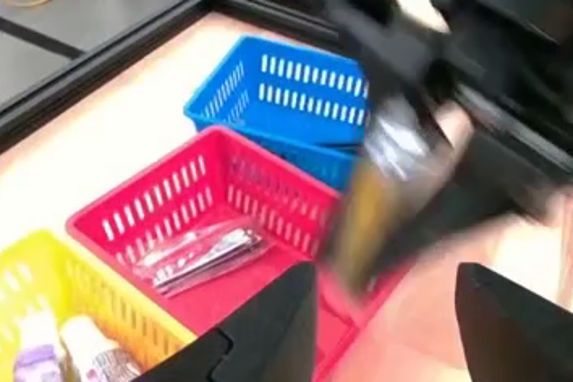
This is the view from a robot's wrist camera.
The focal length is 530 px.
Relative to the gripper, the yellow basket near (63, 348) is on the left.
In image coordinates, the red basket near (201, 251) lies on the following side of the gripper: left.
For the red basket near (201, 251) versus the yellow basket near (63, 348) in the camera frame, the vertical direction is up.
